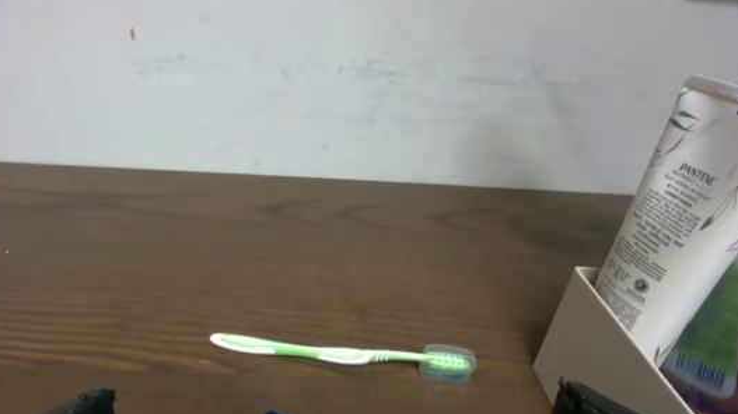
[request] Treating the image as a 2D array with row 0 at the bottom, is the tube located at (x=700, y=206) in a lower-numbered row than the toothbrush located at (x=235, y=343)? Format: JSON
[reply] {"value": "no"}
[request] Under the convention that brightness falls off with distance from the lens in a depth image, which object shows up more brightly, the tube located at (x=700, y=206) or the toothbrush located at (x=235, y=343)? Format: JSON
[reply] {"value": "the tube"}
[request] Sweeping your eyes across this photo in one direction, from which side, left or right, should you start so that the toothbrush located at (x=235, y=343) is seen before the green packet located at (x=703, y=360)? Format: JSON
[reply] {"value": "left"}
[request] Sliding the tube located at (x=700, y=206) toward the toothbrush located at (x=235, y=343)? Push it right or left, as the camera sees it? Format: JSON
[reply] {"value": "left"}
[request] Which direction should the tube located at (x=700, y=206) be pushed, away from the camera or toward the camera, so it ends up the same distance from the lens as the toothbrush located at (x=235, y=343)? Format: JSON
[reply] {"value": "away from the camera"}
[request] Bucketing x into two bins where bin 0 is the right half, which does the tube located at (x=700, y=206) fall in, column 1 or column 0? Format: JSON
[reply] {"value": "column 0"}
